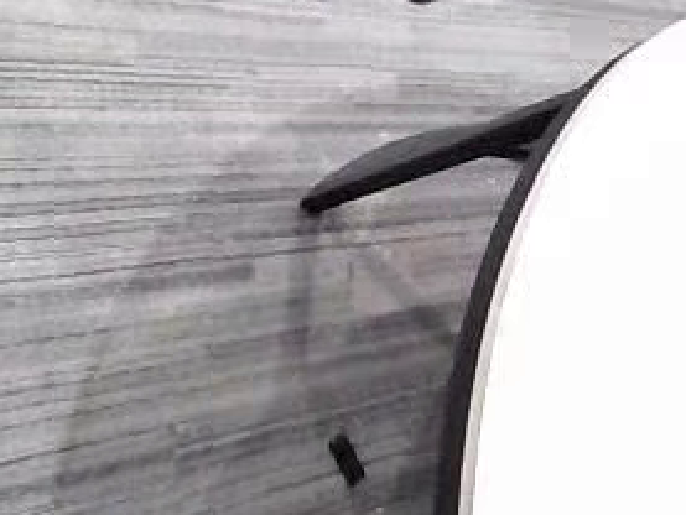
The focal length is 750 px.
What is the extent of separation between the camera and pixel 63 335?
22.78 inches

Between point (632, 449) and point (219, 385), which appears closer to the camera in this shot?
point (632, 449)

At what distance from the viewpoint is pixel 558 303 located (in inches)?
13.10

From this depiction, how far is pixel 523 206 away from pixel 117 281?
0.367 metres

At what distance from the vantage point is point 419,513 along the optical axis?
2.262ft

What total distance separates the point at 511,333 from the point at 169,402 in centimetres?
36.0

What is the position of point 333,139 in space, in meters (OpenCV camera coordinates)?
(-0.009, -0.110, 0.686)

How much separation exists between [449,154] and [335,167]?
8.34 inches

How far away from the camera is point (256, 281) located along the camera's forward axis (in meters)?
0.642

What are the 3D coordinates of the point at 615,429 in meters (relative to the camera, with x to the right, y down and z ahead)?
(0.122, 0.076, 0.340)

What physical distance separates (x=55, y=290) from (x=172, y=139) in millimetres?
146

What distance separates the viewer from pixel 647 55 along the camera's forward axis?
1.267 feet

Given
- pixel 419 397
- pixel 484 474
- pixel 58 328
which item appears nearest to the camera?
pixel 484 474

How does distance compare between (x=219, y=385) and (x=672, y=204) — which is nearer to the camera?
(x=672, y=204)

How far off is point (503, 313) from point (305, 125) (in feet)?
1.304

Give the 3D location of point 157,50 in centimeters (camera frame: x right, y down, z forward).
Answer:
(-15.5, -17.3, 62.0)

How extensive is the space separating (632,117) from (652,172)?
3.0 centimetres

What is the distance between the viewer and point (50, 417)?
0.573 metres

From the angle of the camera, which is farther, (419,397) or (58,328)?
(419,397)

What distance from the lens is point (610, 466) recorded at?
336 millimetres

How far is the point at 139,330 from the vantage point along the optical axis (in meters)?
0.600

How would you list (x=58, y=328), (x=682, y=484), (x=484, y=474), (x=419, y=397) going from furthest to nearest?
1. (x=419, y=397)
2. (x=58, y=328)
3. (x=682, y=484)
4. (x=484, y=474)

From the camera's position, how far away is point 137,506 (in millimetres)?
592
